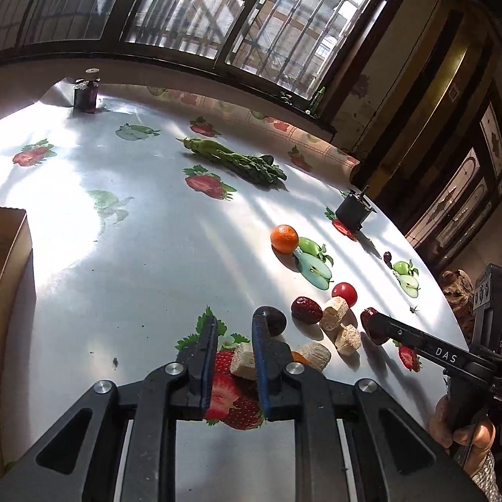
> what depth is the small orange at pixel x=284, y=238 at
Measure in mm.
261 millimeters
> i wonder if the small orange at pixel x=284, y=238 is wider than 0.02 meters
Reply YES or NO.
YES
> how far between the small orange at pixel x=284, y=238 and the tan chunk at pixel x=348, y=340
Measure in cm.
13.0 centimeters
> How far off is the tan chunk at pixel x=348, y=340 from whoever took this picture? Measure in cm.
20.0 centimeters
